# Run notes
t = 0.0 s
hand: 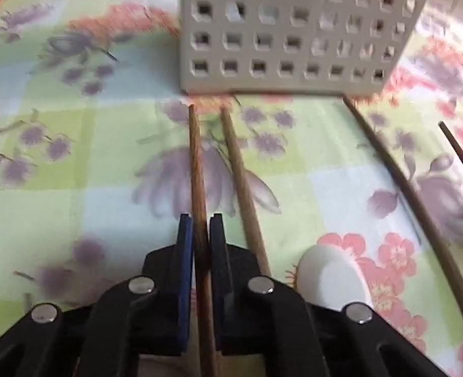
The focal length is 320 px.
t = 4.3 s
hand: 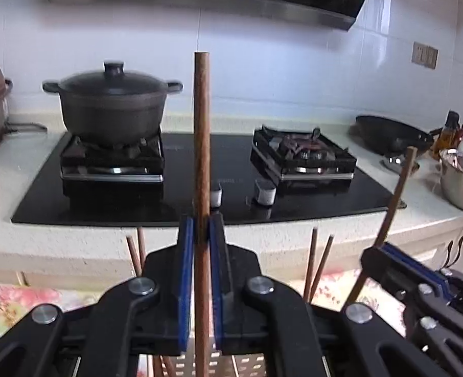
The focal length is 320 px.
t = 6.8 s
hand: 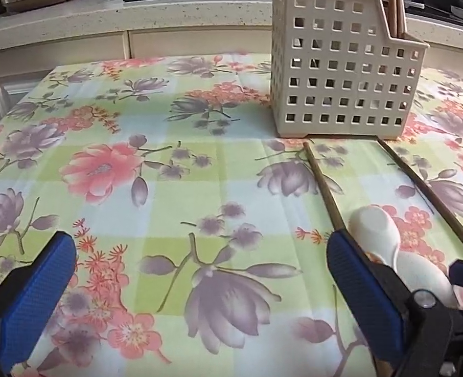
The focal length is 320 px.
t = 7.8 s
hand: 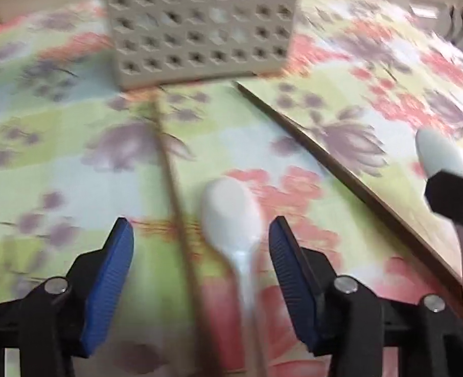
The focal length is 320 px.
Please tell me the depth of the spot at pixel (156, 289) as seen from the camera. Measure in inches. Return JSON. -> {"answer_in": 5.7}
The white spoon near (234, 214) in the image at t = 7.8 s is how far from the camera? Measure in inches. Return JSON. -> {"answer_in": 6.2}
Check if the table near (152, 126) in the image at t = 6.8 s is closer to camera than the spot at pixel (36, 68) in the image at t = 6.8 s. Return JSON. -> {"answer": true}
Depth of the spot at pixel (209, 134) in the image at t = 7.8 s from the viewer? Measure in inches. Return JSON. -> {"answer_in": 8.2}
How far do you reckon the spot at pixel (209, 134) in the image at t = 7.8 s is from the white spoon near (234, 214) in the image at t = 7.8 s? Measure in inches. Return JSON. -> {"answer_in": 2.9}
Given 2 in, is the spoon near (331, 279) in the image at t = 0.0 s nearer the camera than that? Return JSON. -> {"answer": false}
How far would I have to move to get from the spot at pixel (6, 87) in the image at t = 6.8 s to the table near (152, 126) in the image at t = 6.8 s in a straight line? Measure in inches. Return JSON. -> {"answer_in": 17.6}
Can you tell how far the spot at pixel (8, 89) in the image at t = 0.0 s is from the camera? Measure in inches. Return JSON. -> {"answer_in": 6.9}
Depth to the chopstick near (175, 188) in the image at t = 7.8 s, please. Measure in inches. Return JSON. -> {"answer_in": 7.1}
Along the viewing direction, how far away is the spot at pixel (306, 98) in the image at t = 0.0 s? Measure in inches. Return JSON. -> {"answer_in": 7.8}
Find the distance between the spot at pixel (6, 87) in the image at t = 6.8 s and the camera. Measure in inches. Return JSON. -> {"answer_in": 20.0}
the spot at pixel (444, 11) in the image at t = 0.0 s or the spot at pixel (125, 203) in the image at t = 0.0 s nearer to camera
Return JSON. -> {"answer": "spot at pixel (125, 203) in the image at t = 0.0 s"}
